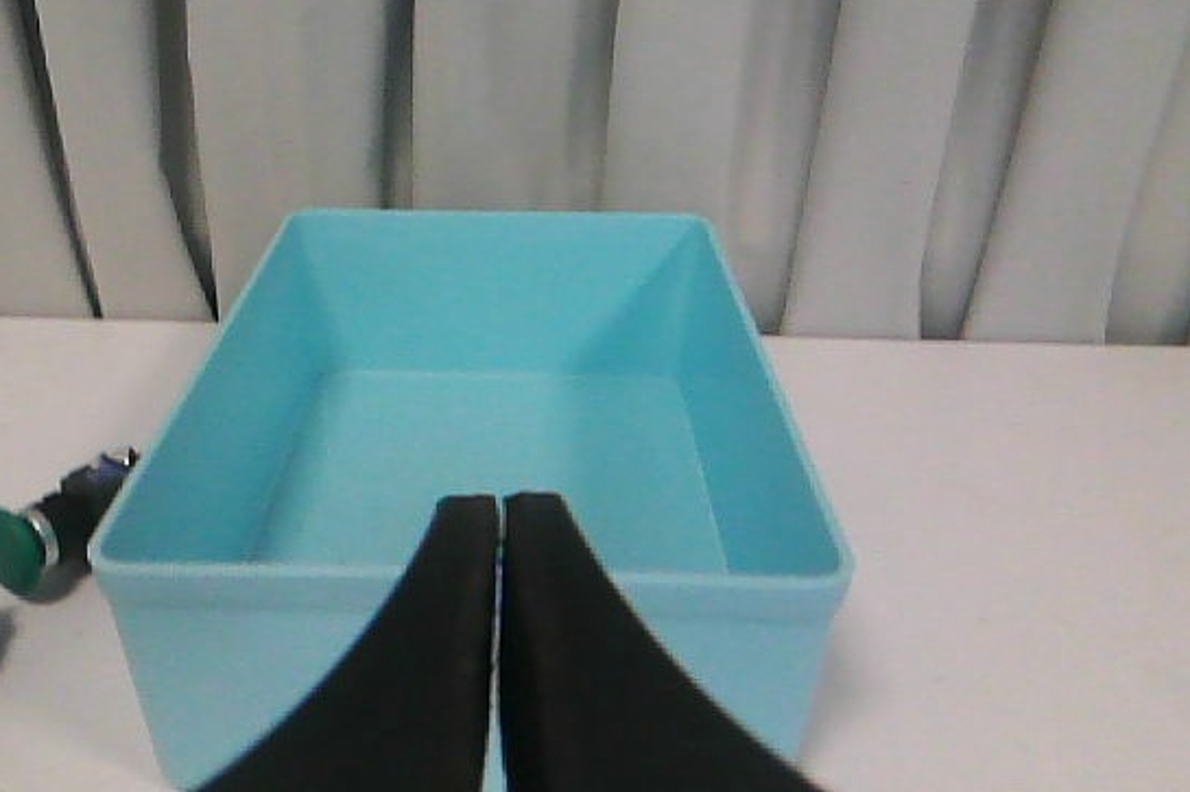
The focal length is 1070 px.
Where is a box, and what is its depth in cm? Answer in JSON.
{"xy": [407, 358], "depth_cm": 63.3}
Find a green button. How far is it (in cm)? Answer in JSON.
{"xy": [14, 550], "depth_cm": 45.4}
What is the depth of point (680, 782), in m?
0.064
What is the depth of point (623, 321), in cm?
62.0
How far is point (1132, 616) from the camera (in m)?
0.464
